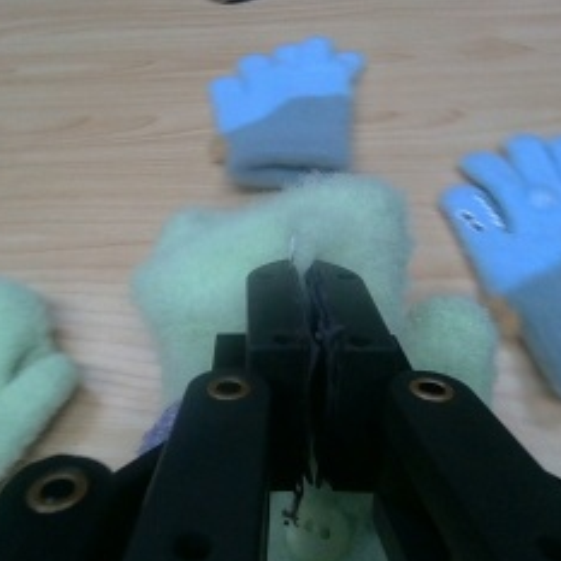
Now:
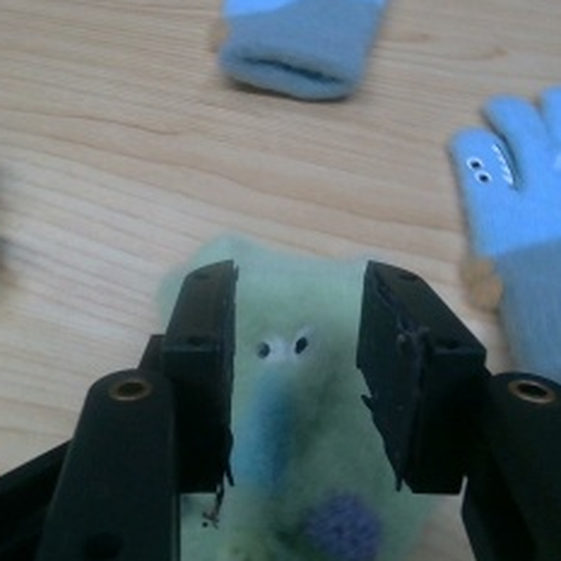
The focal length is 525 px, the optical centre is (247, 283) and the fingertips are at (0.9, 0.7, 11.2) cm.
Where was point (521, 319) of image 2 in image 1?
[542, 341]
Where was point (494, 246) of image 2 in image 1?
[502, 284]
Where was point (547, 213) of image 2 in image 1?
[539, 245]
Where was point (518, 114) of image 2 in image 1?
[489, 165]
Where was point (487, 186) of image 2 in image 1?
[481, 233]
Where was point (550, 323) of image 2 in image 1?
out of view
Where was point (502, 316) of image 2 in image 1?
[526, 343]
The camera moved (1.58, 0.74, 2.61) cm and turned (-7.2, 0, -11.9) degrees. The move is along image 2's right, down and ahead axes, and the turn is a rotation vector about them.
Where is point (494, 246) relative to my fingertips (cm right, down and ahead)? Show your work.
Same point in image 1: (502, 284)
Lens distortion: small
With the camera's turn undone = (502, 284) rotated by (7.2, 0, 11.9) degrees = (503, 271)
Shift in y = 271 - 246 = 25 px
Pixels from centre = 271 - 283 = -12 px
Depth = (focal length * move down - pixels from centre * move ahead) / shift = (525 * 0.74 - (-12) * 2.61) / 25 = (388.5 - (-31.32)) / 25 = 419.82 / 25 = 16.8 cm
Right of the camera = (x - centre x) * depth / focal length = (494 - 247) * 16.8 / 525 = 7.9 cm
Down from the camera = (y - centre y) * depth / focal length = (246 - 283) * 16.8 / 525 = -1.2 cm
Offset = (right, down, depth) - fingertips = (7.9, -1.2, 16.8) - (0.9, 0.7, 11.2) = (7.0, -1.9, 5.6) cm
If I closed now, would that point be between the fingertips? no
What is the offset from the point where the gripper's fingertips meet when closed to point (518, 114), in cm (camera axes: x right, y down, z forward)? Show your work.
Same point in image 1: (489, 165)
Lens distortion: small
With the camera's turn undone = (489, 165) rotated by (7.2, 0, 11.9) degrees = (523, 149)
Shift in y = 149 - 114 = 35 px
Pixels from centre = 149 - 283 = -134 px
Depth = (focal length * move down - pixels from centre * move ahead) / shift = (525 * 0.74 - (-134) * 2.61) / 35 = (388.5 - (-349.74)) / 35 = 738.24 / 35 = 21.1 cm
Right of the camera ≈ 11.0 cm
Down from the camera ≈ -6.9 cm
Offset = (right, down, depth) - fingertips = (11.0, -6.9, 21.1) - (0.9, 0.7, 11.2) = (10.1, -7.6, 9.9) cm
If I closed now, would that point be between the fingertips? no
